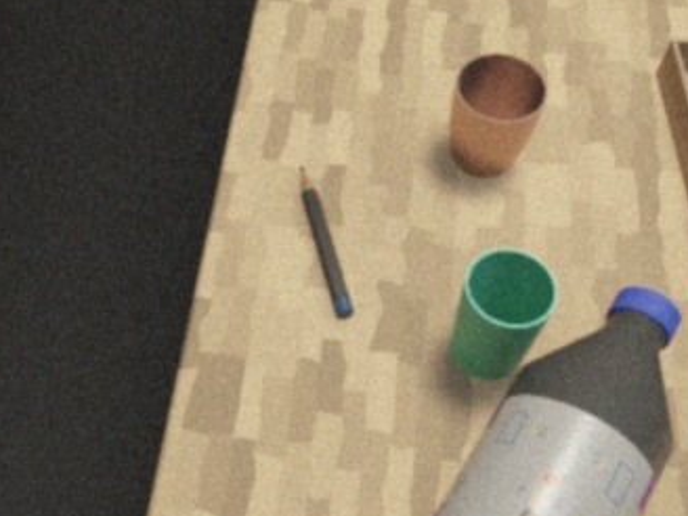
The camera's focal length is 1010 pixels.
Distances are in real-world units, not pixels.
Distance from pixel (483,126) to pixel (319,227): 95 mm
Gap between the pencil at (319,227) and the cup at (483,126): 75 mm
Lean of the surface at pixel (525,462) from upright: 65 degrees
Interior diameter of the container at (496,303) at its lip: 38 mm
